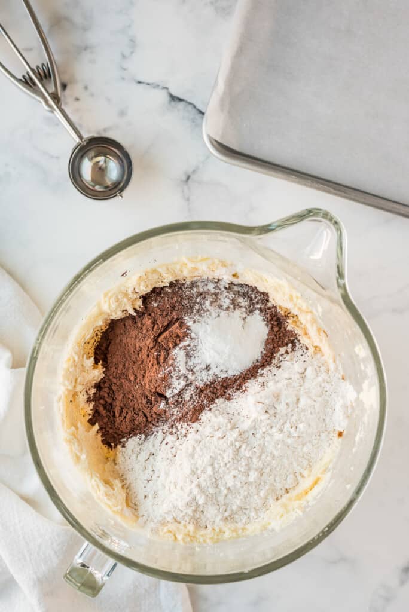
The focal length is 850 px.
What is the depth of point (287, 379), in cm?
55.2
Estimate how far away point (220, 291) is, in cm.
56.3
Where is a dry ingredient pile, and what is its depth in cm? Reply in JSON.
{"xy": [213, 408], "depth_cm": 55.7}
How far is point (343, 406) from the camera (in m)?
0.550
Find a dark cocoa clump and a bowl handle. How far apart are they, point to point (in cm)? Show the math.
Dark cocoa clump: pixel (155, 358), depth: about 55.4 cm
Bowl handle: pixel (89, 570), depth: about 53.2 cm
Gap in the image plane: about 13.8 cm
Depth gap = 55.4 - 53.2 = 2.2 cm
Distance = sqrt(gap in the image plane^2 + depth gap^2) = sqrt(13.8^2 + 2.2^2) = 14.0 cm
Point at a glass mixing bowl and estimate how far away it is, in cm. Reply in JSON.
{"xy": [350, 340], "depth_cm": 54.3}
